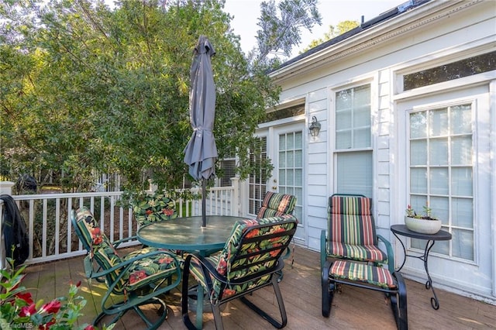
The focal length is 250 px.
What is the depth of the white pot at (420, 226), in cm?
264.1
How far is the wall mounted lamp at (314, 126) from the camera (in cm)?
423.4
